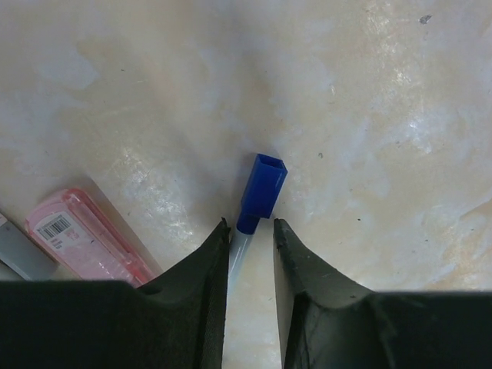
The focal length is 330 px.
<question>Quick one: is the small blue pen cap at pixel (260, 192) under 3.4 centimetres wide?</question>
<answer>yes</answer>
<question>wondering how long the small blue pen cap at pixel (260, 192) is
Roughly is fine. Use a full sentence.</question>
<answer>Physically, the small blue pen cap at pixel (260, 192) is about 3 centimetres in length.</answer>
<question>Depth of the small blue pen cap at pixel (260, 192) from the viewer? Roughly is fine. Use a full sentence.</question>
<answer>From where the picture was taken, the small blue pen cap at pixel (260, 192) is about 14 centimetres away.</answer>
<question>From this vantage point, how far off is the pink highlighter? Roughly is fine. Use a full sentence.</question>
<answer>The camera sees the pink highlighter at a depth of 13 centimetres.</answer>
